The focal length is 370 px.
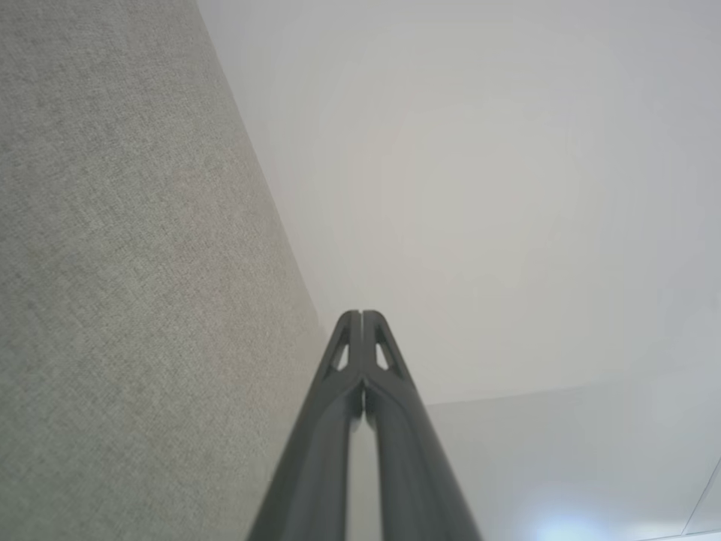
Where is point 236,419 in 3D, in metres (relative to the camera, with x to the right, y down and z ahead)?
(-0.085, 0.102, 0.256)

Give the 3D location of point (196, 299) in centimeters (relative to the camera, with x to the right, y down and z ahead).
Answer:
(-10.5, 1.8, 23.7)

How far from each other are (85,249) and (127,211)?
36 millimetres

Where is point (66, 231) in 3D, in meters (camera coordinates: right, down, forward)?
(-0.130, -0.017, 0.161)

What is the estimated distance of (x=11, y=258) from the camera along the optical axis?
0.14 metres

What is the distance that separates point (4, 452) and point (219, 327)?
133 millimetres

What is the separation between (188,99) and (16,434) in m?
0.24

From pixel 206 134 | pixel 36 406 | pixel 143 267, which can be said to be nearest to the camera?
pixel 36 406

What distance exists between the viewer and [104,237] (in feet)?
0.59

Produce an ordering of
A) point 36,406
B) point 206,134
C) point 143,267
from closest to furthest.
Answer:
point 36,406 < point 143,267 < point 206,134

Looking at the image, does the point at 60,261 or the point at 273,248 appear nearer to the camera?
the point at 60,261

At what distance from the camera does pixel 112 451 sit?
166mm

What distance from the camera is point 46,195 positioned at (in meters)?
0.15

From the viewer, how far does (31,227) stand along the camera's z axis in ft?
0.48

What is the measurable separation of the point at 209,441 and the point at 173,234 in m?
0.13

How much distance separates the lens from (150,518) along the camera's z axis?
0.18 meters

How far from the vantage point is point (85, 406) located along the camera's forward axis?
0.515 ft

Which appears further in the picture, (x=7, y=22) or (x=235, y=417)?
(x=235, y=417)

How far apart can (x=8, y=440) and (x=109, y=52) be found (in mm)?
201

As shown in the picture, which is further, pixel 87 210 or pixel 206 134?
pixel 206 134

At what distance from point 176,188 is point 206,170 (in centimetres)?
4.8

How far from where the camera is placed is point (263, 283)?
337 millimetres

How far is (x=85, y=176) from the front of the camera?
0.576ft
